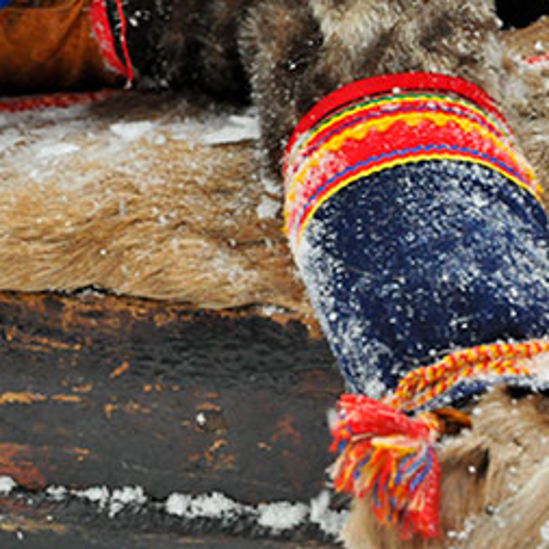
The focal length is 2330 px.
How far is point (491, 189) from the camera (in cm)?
126.4
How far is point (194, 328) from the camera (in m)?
1.380
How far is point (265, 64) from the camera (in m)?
1.381
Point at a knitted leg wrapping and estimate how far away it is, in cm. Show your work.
Pixel: (419, 231)
Endpoints: (367, 79), (467, 387)
Size in the image = √((467 − 367)² + (387 − 79)²) = 324 px
Physical size ≈ 17.5 cm
Distance from the camera = focal length × physical size / size in the image = 2330 × 17.5 / 324 = 125.8 cm
